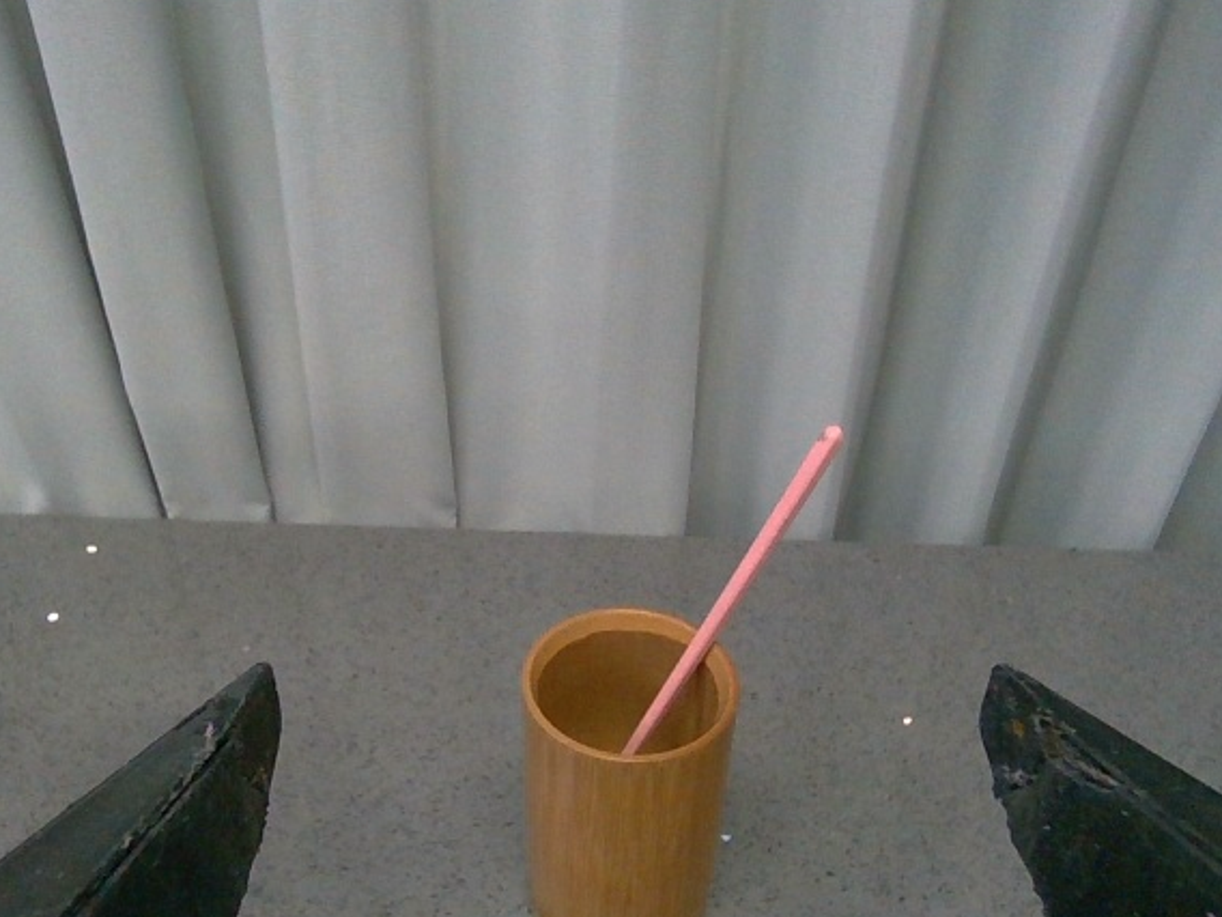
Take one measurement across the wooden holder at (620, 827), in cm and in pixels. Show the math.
Physical size ~ 7.0 cm
Edge pixels: (528, 791), (721, 791)
Apparent size = 721 - 528 = 193 px
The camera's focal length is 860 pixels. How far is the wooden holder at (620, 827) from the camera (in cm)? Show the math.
Distance from the camera = focal length * physical size / apparent size = 860 * 7.0 / 193 = 31.2 cm
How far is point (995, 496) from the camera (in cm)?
62.5
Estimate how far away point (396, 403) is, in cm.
57.8
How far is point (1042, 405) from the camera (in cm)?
61.8
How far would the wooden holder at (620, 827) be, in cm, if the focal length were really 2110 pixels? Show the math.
Distance from the camera = focal length * physical size / apparent size = 2110 * 7.0 / 193 = 76.5 cm
